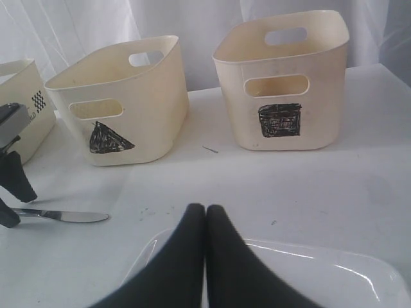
In the photo, does the white plate near (359, 272) appear to the left of the hand? (Y/N)
N
Need depth of the white plate near (359, 272) from the camera. I need it in centimeters.
Looks like 30.7 cm.
Up or down, and how much, to bring the fingers in line with the white plate near (359, 272) in the wrist camera picture, in centimeters?
Shift 15.2 cm down to line up.
